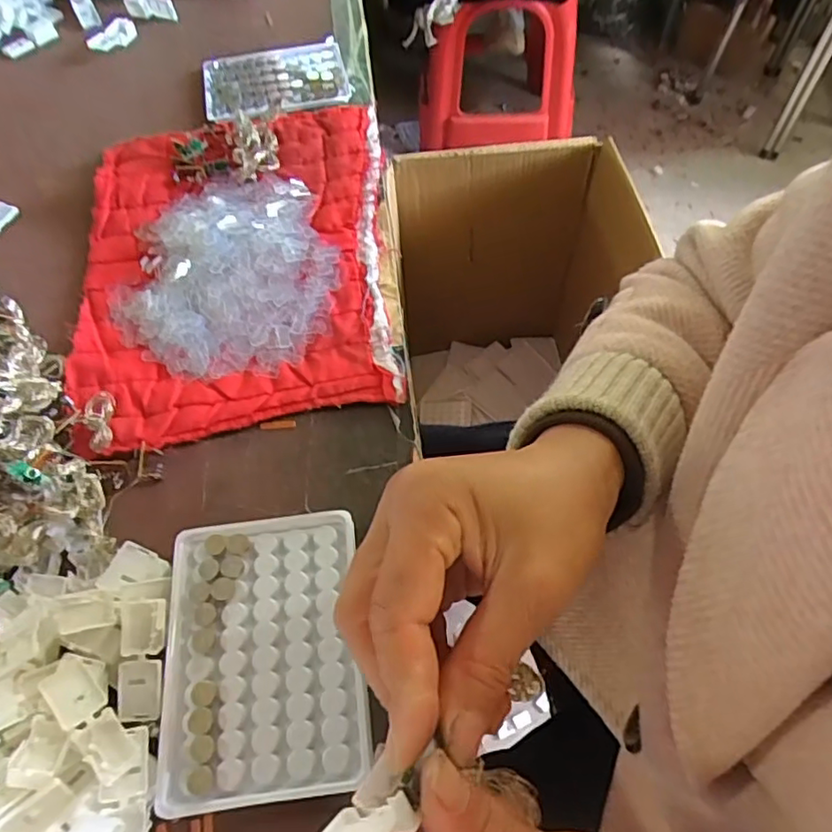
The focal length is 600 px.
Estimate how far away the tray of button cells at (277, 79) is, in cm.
56.0
